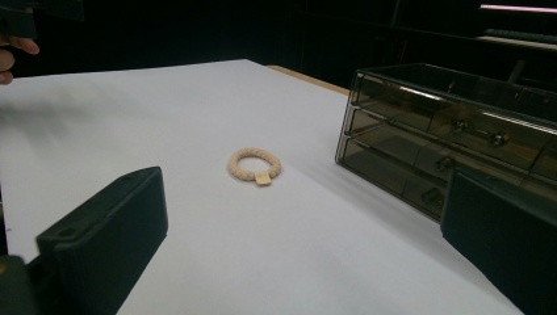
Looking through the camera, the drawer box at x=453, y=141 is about 22.3 cm away.
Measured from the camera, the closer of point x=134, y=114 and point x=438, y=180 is point x=438, y=180.
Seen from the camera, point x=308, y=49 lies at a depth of 167.7 cm.
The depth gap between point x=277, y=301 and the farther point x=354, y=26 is 112.6 cm.
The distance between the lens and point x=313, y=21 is 148.3 cm.
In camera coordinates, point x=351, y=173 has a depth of 30.5 cm.
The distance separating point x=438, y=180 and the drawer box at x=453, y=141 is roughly 3.7 cm.
